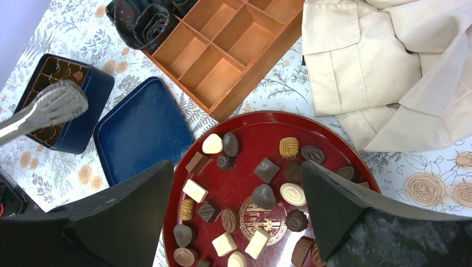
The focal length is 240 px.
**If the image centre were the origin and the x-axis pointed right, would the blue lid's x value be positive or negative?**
Negative.

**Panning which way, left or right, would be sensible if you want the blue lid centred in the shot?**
Left.

